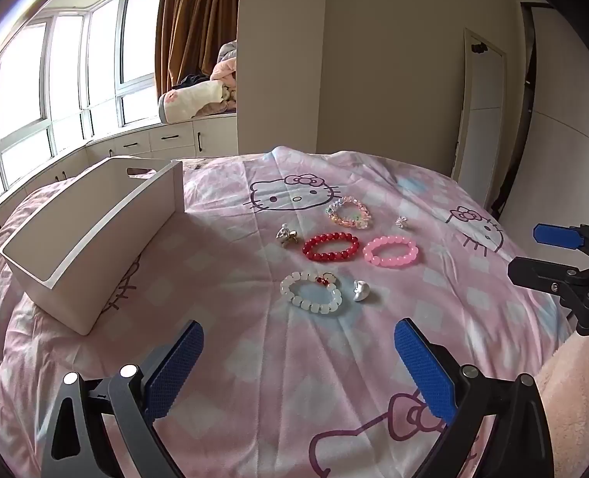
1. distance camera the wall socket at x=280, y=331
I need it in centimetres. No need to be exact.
Wall socket not visible
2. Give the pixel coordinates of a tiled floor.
No tiled floor in view
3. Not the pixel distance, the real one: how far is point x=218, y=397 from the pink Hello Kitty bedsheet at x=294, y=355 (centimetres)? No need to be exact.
8 centimetres
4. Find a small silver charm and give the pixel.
x=287, y=235
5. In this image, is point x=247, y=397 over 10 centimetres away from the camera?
Yes
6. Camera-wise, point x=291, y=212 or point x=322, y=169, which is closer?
Point x=291, y=212
